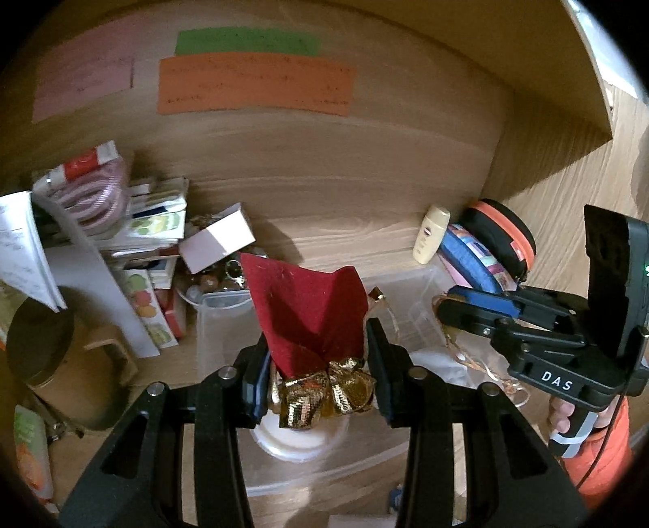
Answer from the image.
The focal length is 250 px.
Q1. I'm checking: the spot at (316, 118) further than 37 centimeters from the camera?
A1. no

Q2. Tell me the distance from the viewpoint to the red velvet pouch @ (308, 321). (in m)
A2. Close to 0.114 meters.

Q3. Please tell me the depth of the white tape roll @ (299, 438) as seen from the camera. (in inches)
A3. Close to 5.1 inches.

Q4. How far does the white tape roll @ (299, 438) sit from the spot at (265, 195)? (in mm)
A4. I'd say 249 millimeters.

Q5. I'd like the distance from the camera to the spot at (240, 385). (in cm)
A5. It's about 7.5 centimeters away.

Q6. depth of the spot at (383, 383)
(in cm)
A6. Around 7.9 centimeters.

